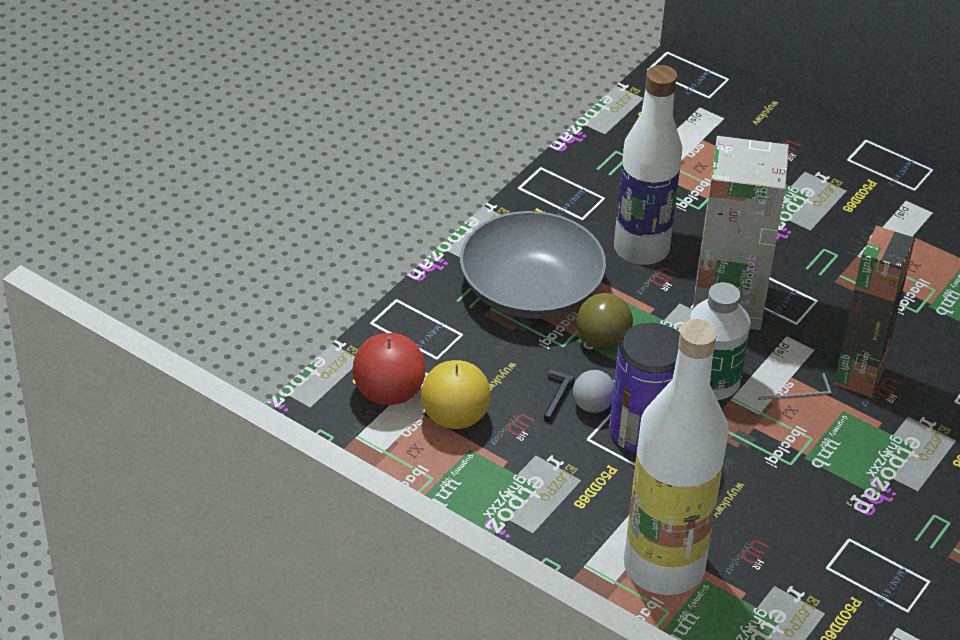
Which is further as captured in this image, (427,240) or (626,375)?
(427,240)

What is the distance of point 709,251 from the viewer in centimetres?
213.3

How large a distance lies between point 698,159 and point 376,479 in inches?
37.70

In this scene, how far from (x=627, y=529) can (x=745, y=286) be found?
33.8 cm

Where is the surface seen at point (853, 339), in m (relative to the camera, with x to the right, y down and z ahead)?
(0.366, 0.019, 2.093)

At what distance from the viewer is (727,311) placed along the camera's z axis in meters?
2.059

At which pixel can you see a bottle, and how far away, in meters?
(677, 472), 1.830 meters

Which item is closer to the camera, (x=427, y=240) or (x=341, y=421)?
(x=341, y=421)

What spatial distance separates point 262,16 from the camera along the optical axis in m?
3.933

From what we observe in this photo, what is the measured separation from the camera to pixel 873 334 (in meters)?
2.078

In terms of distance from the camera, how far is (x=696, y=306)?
6.874ft

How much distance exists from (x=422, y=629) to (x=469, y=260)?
69.2 cm

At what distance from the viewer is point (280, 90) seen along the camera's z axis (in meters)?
3.779

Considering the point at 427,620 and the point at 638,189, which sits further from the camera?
the point at 638,189

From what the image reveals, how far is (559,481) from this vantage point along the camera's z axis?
6.696 ft

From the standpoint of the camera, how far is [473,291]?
85.89 inches

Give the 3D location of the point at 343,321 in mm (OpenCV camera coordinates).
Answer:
(-216, 2, 3370)

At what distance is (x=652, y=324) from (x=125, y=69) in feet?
6.578
